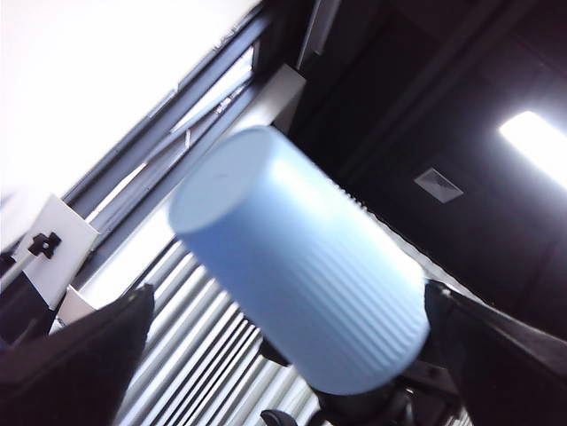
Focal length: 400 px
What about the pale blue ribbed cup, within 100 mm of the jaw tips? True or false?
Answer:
true
